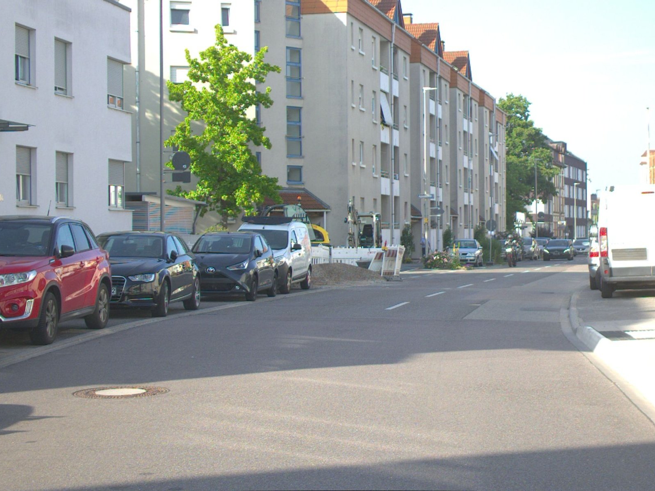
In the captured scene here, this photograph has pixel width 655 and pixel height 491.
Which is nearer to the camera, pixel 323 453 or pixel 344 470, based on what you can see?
pixel 344 470

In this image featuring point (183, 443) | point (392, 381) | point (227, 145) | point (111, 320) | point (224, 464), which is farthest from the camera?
point (227, 145)

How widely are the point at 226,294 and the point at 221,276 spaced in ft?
1.29

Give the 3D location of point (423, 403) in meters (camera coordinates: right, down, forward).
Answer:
(0.80, 1.31, 11.73)

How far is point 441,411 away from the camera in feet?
37.1

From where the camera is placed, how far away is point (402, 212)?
76406 millimetres

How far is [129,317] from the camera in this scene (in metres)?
23.0

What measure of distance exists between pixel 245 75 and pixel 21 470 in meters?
53.6

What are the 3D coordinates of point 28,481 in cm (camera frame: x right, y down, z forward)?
(-174, 137, 821)

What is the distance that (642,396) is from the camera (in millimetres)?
12297

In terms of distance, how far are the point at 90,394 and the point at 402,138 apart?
64.2 meters

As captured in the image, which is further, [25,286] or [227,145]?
[227,145]

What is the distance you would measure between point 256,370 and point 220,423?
3819mm

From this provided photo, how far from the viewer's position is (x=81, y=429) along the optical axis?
10.3m

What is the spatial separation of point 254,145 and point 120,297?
3675 cm

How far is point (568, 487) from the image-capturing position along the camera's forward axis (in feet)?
26.6

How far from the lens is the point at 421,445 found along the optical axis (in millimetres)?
9526

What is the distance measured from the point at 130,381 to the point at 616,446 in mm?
5467

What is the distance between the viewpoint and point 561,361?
15.6 m

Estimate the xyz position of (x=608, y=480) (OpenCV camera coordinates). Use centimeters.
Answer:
(168, 140, 836)

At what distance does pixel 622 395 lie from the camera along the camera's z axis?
12.3 meters

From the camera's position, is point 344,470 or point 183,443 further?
point 183,443

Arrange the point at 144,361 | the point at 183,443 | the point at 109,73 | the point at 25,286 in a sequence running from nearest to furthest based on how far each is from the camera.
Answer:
the point at 183,443 < the point at 144,361 < the point at 25,286 < the point at 109,73
